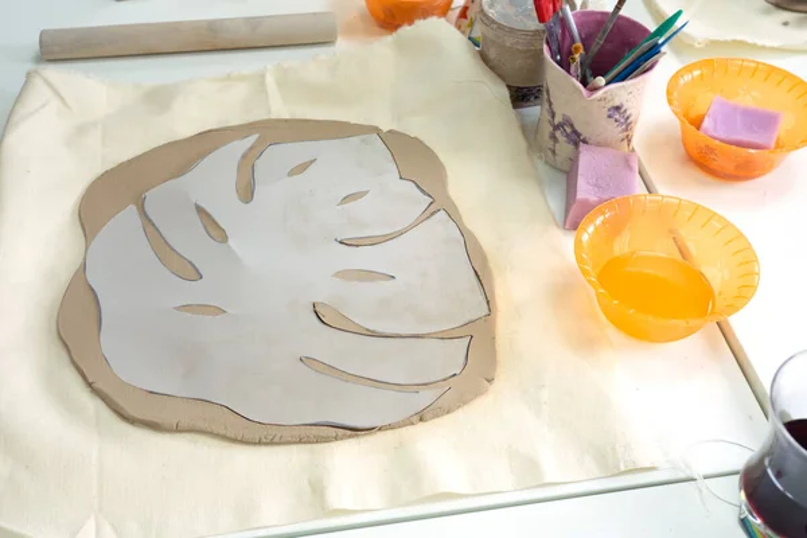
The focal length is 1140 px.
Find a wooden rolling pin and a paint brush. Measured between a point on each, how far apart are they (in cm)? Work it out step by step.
Wooden rolling pin: pixel (187, 36), depth ≈ 111.0 cm
Paint brush: pixel (648, 38), depth ≈ 94.5 cm
Gap across the image ≈ 41.6 cm
Depth gap = 111.0 - 94.5 = 16.5 cm
Straight-line distance = √(gap across the image² + depth gap²) = √(41.6² + 16.5²) = 44.8 cm
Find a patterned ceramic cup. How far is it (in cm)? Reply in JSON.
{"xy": [585, 105], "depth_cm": 96.2}
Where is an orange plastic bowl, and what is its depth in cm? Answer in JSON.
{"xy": [669, 248], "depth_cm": 94.1}
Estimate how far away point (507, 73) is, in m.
1.075
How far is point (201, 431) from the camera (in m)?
0.833
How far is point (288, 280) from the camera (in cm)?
91.3
